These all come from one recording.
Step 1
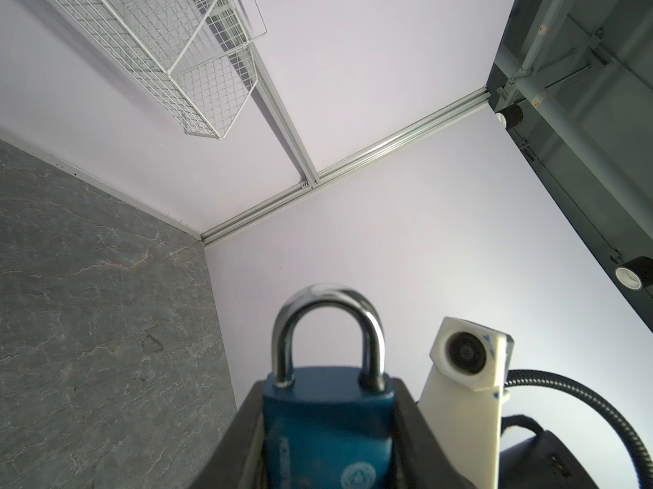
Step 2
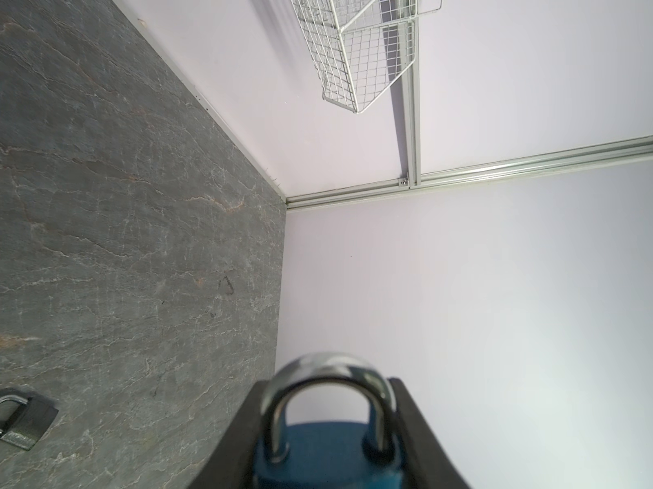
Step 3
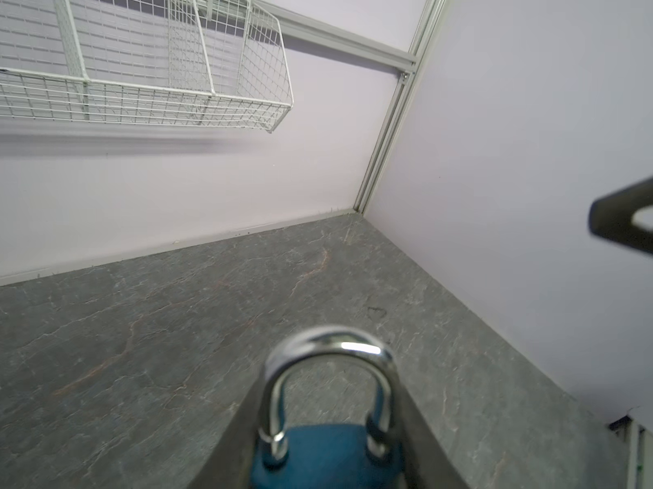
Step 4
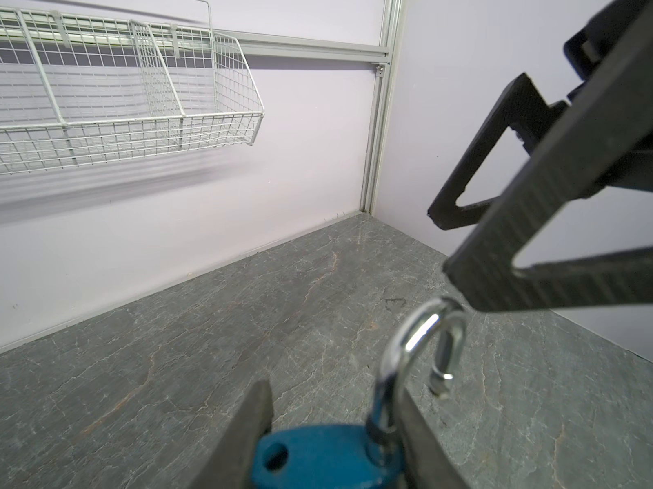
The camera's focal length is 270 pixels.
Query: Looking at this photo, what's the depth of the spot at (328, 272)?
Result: 23.3 inches
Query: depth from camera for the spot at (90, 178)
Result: 16.4 inches
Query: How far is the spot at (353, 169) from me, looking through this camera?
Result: 31.6 inches
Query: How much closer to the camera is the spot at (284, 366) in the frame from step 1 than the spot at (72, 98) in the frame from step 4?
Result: 11.2 inches
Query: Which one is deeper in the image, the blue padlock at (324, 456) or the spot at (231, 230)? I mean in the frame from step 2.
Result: the spot at (231, 230)
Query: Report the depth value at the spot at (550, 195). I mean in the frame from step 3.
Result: 21.5 inches
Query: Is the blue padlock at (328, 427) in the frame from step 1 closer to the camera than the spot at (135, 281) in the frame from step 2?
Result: yep
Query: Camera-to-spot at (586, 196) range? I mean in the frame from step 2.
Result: 26.5 inches
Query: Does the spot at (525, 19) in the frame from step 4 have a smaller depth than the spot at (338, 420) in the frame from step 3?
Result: nope
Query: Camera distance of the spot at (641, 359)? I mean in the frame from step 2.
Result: 22.1 inches
